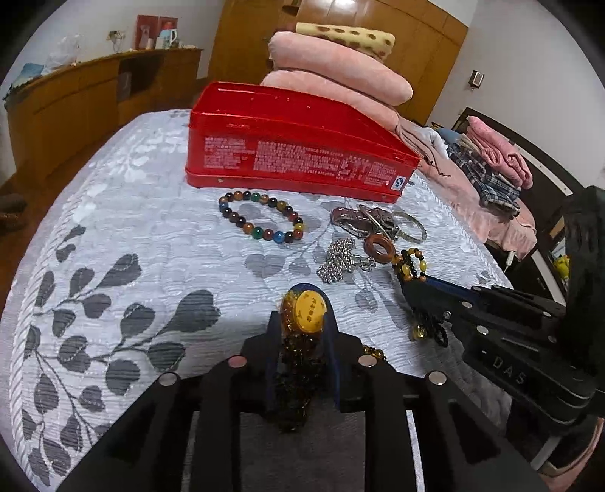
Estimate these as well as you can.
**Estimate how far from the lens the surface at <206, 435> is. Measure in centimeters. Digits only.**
4.3

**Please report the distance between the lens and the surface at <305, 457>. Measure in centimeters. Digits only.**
7.9

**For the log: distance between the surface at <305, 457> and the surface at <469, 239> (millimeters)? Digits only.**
346

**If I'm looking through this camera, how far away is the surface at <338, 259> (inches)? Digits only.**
6.7

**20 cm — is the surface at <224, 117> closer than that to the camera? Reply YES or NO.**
YES

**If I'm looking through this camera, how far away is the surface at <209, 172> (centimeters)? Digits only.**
17.9

